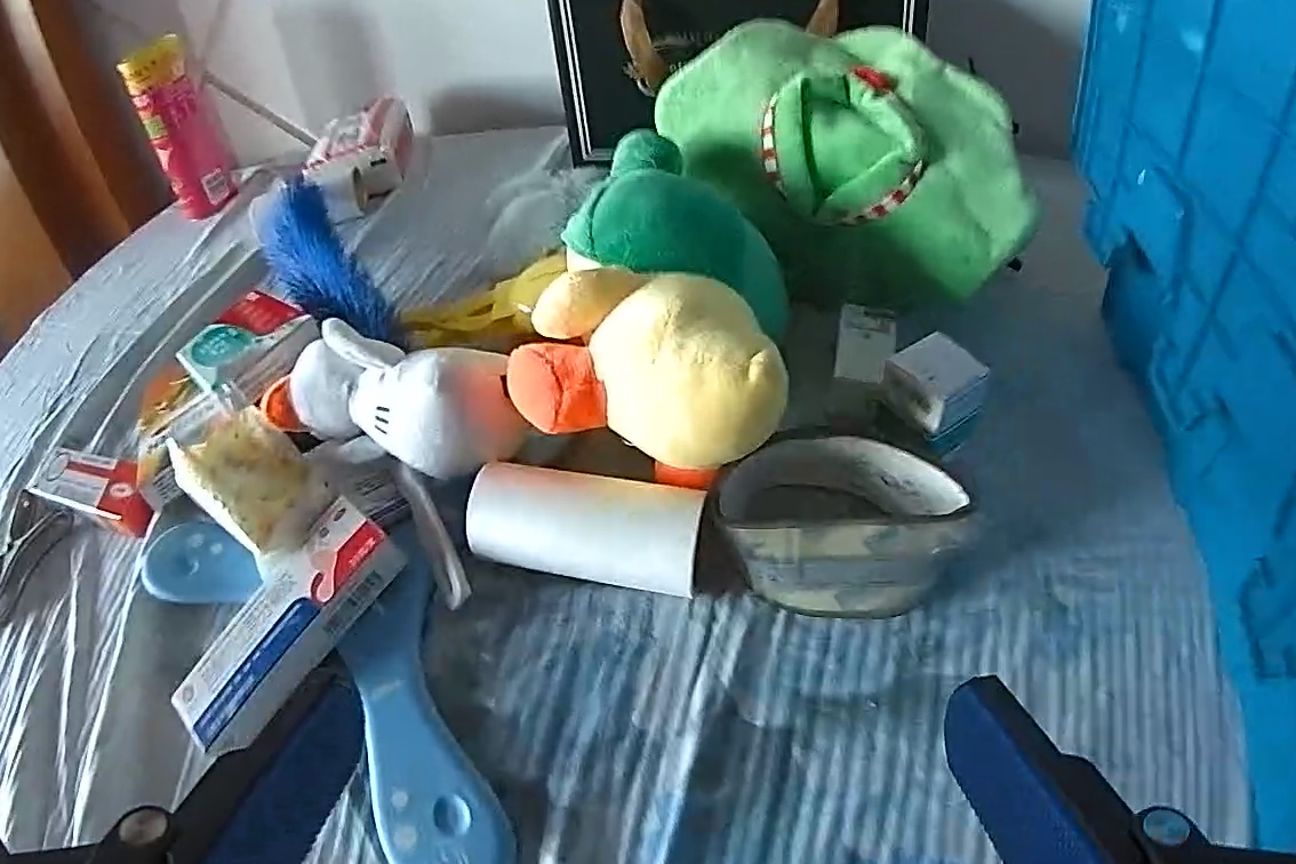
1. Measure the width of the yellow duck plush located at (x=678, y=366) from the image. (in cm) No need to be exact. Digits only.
7
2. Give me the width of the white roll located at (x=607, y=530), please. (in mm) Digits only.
42
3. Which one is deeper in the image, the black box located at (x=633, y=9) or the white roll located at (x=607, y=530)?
black box
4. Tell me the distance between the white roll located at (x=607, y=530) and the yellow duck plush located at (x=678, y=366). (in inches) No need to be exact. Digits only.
3
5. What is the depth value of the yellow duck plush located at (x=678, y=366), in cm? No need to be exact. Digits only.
25
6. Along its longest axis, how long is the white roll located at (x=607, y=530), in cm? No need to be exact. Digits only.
9
